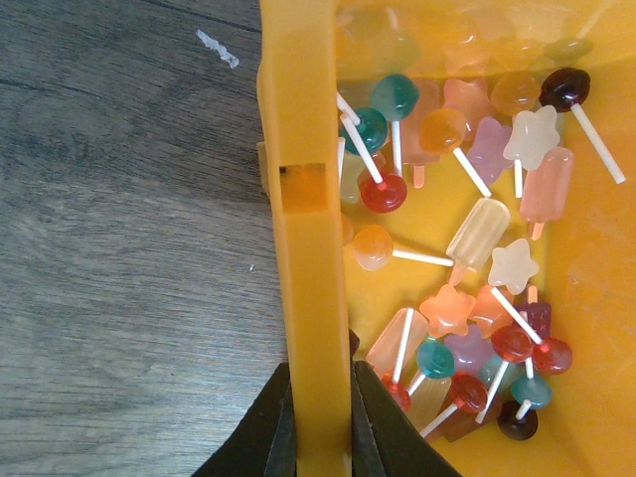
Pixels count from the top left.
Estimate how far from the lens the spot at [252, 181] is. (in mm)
roughly 132 millimeters
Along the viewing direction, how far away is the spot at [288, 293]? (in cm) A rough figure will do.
roughly 7 centimeters
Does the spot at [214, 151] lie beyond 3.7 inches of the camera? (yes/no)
yes
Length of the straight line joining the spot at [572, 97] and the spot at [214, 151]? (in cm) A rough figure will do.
roughly 12 centimeters
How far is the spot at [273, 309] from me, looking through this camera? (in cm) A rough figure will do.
roughly 14 centimeters
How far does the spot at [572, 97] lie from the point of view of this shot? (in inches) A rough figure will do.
roughly 5 inches
